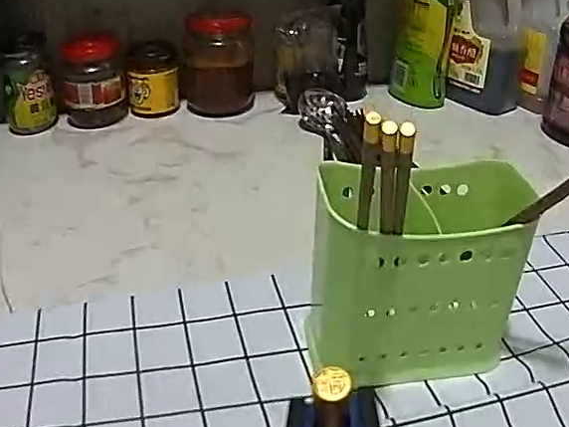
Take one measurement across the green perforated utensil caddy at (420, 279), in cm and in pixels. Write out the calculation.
Actual size ≈ 15.1 cm
Opposite edges: (414, 379), (428, 167)
Apparent size = √((428 − 414)² + (379 − 167)²) = 212 px
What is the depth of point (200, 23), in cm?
72.3
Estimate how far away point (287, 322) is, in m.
0.473
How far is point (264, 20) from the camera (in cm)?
79.7
